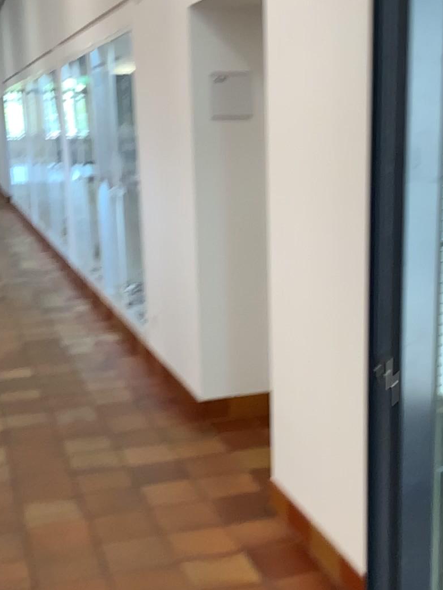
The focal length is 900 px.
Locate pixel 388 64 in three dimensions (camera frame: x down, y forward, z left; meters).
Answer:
(-0.36, 1.42, -0.26)

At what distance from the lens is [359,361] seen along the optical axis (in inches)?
108

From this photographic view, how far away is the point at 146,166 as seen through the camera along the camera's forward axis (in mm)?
4905

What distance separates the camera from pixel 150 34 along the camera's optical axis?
15.5ft

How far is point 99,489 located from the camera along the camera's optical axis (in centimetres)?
401

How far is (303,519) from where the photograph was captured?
3388 mm

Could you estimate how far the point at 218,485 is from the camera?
4040 millimetres

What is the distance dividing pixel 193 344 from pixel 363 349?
3.21 m

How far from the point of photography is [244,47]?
454cm

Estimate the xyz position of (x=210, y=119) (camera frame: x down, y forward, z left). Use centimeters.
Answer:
(-88, 459, 6)

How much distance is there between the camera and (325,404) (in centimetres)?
300

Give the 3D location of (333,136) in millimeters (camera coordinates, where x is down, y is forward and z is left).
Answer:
(-502, 2884, -357)

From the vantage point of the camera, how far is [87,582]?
320cm
